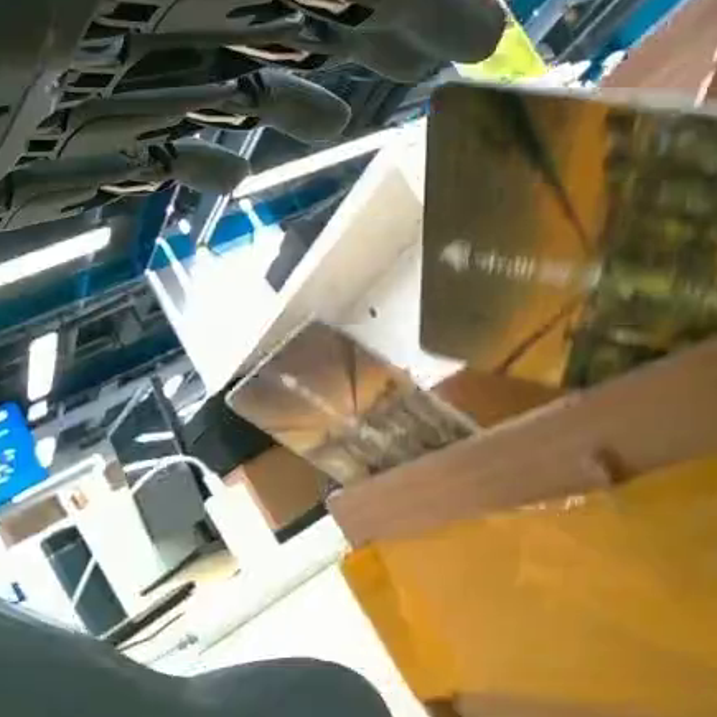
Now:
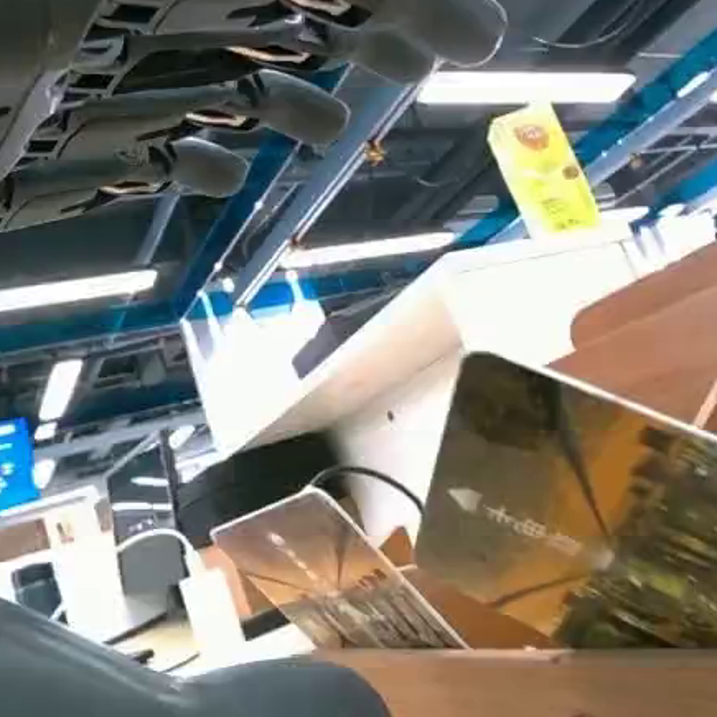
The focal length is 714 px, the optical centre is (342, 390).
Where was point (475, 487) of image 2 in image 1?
[464, 236]
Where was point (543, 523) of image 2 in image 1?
[531, 255]
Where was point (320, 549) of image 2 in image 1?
[332, 378]
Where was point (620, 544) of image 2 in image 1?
[605, 254]
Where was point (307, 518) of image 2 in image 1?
[312, 347]
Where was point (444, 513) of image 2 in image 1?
[440, 282]
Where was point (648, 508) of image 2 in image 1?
[623, 203]
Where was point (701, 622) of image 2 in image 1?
[688, 317]
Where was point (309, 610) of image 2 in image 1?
[332, 448]
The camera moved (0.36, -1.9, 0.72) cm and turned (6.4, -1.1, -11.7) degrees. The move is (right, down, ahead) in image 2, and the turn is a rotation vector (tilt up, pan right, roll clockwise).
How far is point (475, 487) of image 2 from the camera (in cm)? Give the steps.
Same point in image 1: (464, 236)
Lens distortion: small
Without the rotation = (464, 236) rotated by (-6.4, 1.1, 11.7) degrees = (496, 346)
Parallax in y = 346 - 487 = -141 px
Pixels from centre = 346 - 390 = -44 px
Depth = (focal length * move down - pixels from centre * move ahead) / parallax = (714 * (-1.9) - (-44) * 0.72) / (-141) = (-1356.6 - (-31.68)) / (-141) = -1324.92 / (-141) = 9.4 cm
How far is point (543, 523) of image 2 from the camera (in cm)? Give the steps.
Same point in image 1: (531, 255)
Lens distortion: small
Without the rotation = (531, 255) rotated by (-6.4, 1.1, 11.7) degrees = (559, 377)
Parallax in y = 377 - 523 = -146 px
Pixels from centre = 377 - 390 = -13 px
Depth = (focal length * move down - pixels from centre * move ahead) / parallax = (714 * (-1.9) - (-13) * 0.72) / (-146) = (-1356.6 - (-9.36)) / (-146) = -1347.24 / (-146) = 9.2 cm
